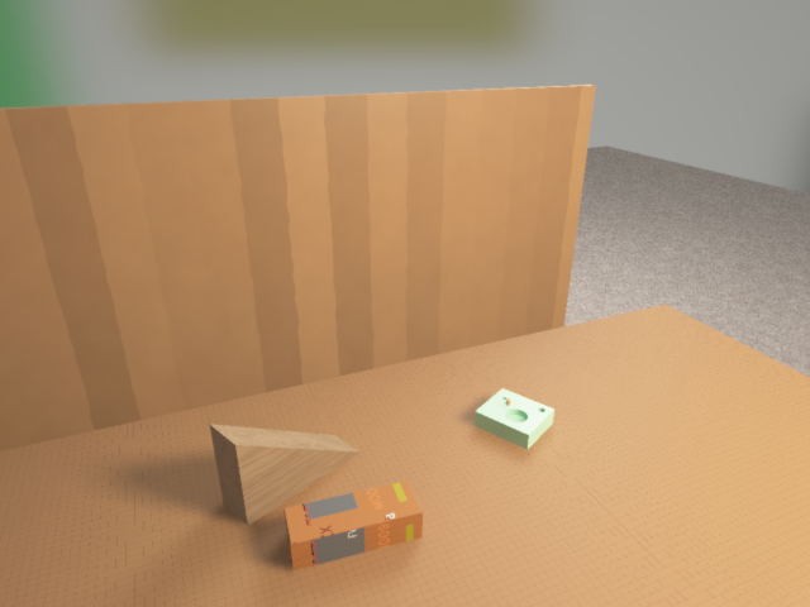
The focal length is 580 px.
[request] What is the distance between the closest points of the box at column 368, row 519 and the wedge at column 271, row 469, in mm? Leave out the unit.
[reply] 41
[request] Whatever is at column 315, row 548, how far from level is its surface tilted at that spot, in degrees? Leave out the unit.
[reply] 90
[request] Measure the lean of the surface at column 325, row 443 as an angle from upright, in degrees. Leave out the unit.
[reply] 57
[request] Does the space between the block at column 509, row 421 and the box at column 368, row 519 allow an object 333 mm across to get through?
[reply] No
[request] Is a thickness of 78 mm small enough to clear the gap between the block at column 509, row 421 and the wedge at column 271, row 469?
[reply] Yes
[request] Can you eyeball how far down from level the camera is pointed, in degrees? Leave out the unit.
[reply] 25
